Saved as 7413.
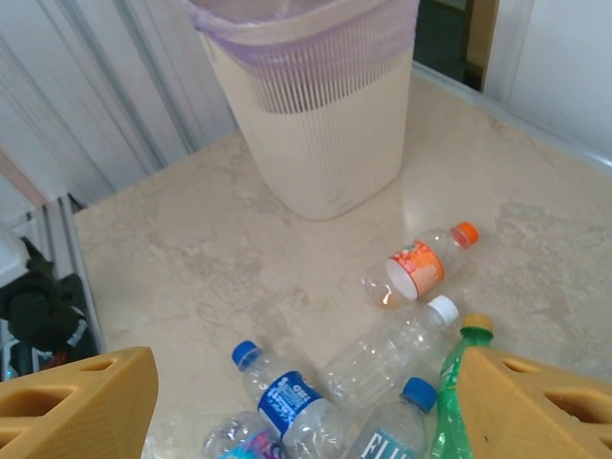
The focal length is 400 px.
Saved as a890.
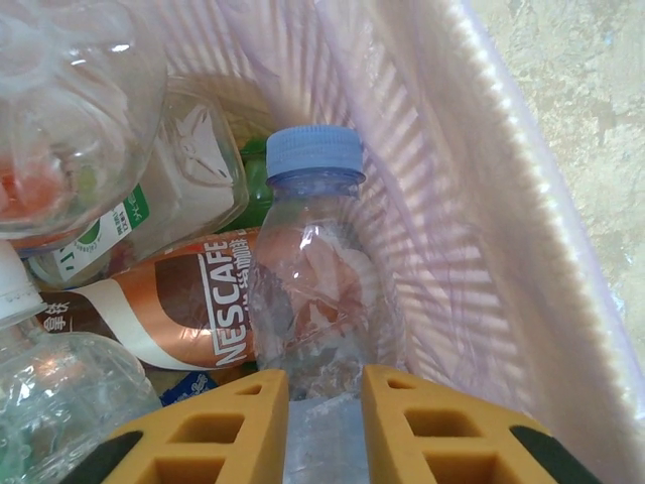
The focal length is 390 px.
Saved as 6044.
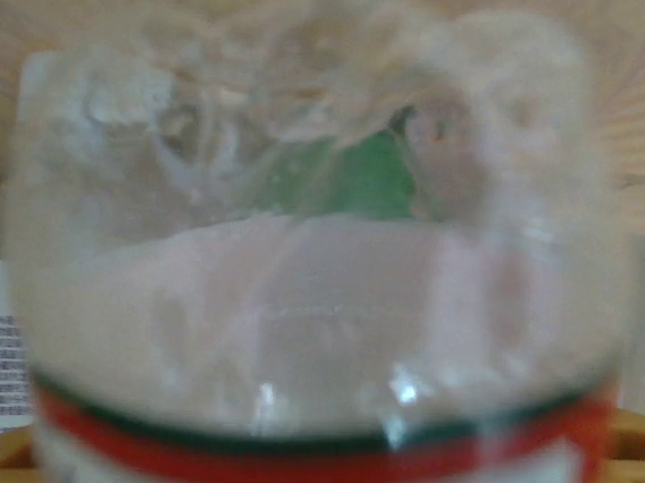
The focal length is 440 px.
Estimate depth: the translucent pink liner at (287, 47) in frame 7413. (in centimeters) about 36.9 cm
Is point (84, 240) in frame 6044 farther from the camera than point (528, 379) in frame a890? yes
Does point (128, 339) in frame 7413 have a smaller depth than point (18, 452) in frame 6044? no
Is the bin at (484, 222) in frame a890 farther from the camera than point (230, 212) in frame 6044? no
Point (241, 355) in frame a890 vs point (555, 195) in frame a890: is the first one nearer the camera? no
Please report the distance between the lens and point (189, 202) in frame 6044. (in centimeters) about 11.9 cm
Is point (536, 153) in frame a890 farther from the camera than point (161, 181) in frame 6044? no
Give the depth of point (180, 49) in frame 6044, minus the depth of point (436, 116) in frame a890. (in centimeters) 3.4 cm
